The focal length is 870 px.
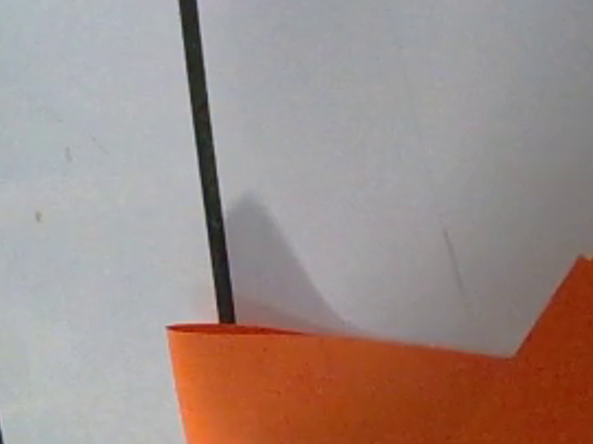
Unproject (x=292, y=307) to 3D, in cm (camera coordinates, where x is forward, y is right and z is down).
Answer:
(9.9, 0.0, 1.0)

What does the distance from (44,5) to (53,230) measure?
0.04 metres

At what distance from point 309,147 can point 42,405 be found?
0.334 ft

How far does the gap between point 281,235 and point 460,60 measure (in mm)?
33

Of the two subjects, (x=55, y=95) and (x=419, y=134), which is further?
(x=55, y=95)

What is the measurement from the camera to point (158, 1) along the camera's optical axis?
110 mm

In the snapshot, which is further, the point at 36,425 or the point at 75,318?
the point at 36,425

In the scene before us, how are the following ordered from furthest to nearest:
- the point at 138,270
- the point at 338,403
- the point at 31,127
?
the point at 31,127
the point at 138,270
the point at 338,403

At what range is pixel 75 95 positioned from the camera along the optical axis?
13.3 centimetres

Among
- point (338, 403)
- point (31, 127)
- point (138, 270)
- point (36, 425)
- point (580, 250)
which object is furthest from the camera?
point (36, 425)

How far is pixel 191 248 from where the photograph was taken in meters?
0.11

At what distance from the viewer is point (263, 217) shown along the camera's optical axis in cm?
10.0

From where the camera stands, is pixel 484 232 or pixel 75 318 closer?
pixel 484 232

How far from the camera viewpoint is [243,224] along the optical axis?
0.10m

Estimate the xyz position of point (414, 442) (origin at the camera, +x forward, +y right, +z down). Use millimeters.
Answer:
(84, 12, 22)

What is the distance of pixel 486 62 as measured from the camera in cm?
7.2

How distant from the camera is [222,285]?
4.34 inches

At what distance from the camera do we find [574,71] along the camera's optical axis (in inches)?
2.56

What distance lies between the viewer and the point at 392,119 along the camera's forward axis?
0.08m

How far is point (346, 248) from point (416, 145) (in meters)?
0.01

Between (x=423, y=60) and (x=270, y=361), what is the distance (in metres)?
0.04

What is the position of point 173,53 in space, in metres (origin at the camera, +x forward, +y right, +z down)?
(0.109, -0.015, -0.020)
